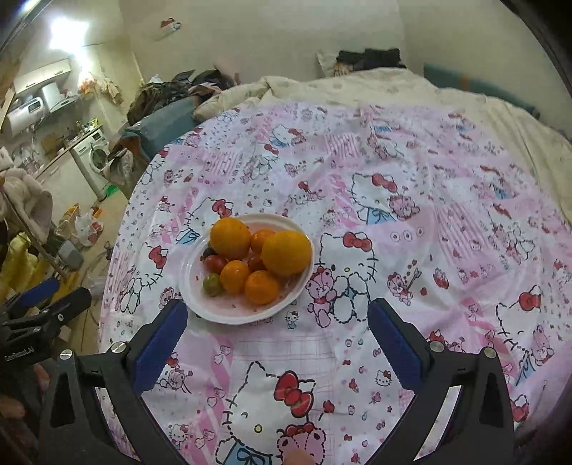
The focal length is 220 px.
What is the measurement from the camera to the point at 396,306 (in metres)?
0.229

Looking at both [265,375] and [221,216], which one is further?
[221,216]

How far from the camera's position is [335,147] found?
47.8 cm

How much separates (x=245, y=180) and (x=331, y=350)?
1.286 ft

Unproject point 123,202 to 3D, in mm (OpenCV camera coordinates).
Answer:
(-1603, -375, 1870)

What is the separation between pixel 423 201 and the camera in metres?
0.299

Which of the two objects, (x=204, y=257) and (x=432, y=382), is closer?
(x=432, y=382)

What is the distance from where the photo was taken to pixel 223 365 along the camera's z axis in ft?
0.742

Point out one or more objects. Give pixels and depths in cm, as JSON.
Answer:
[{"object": "oranges", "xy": [286, 252], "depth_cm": 25.9}, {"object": "cream duvet", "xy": [393, 86], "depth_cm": 83.3}]

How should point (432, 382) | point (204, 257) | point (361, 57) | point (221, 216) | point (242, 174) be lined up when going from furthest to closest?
point (361, 57) > point (242, 174) > point (221, 216) > point (204, 257) > point (432, 382)

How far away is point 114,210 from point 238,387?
2327 mm

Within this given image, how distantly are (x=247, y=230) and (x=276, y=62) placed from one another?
1.486 m

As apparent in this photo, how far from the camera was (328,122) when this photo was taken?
24.22 inches

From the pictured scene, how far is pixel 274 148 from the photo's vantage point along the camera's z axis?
1.753 ft

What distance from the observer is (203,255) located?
1.107ft

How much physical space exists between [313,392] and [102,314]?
1.454 feet

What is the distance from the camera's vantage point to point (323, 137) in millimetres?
516

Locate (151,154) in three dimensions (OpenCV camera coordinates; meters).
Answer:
(-0.351, -0.232, 0.510)
